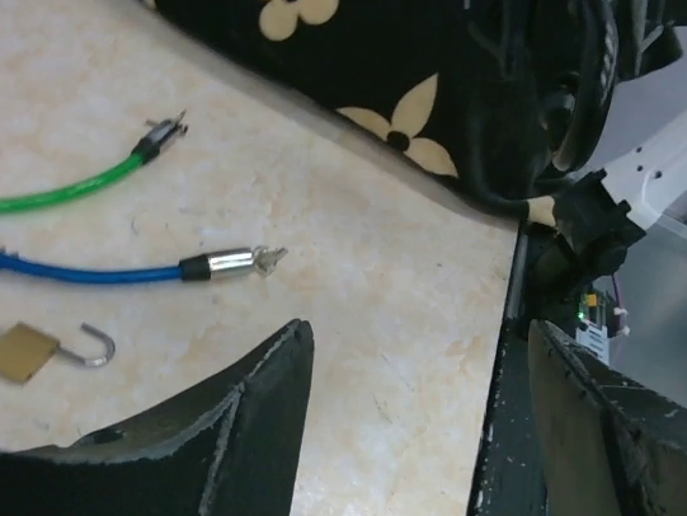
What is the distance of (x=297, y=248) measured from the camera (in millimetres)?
563

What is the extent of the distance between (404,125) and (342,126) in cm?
9.4

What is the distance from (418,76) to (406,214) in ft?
0.511

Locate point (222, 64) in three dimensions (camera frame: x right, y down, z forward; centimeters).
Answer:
(-14.9, -24.4, 71.9)

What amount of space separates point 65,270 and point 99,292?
0.030m

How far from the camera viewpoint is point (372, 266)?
57.7cm

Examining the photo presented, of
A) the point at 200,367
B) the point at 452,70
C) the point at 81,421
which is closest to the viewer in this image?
the point at 81,421

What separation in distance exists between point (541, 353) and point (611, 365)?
534mm

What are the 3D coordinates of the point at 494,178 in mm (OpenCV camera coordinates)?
(186, -98, 657)

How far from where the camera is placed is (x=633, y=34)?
157mm

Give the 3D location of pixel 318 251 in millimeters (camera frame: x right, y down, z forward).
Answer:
(-24, -7, 569)

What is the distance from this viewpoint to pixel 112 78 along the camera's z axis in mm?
639

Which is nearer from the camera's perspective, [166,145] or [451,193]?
[166,145]

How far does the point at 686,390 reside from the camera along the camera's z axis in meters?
0.592

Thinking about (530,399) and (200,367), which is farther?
(530,399)

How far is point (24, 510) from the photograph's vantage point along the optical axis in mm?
51

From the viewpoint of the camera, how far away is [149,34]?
27.92 inches

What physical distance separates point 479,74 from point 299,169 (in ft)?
0.744

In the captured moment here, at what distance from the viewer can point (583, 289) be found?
63.0 cm

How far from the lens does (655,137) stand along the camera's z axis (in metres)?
0.493

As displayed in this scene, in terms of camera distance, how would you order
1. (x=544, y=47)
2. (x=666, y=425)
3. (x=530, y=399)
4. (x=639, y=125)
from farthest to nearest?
(x=639, y=125)
(x=530, y=399)
(x=544, y=47)
(x=666, y=425)

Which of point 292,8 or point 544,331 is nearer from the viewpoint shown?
point 544,331

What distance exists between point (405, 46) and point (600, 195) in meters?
0.265
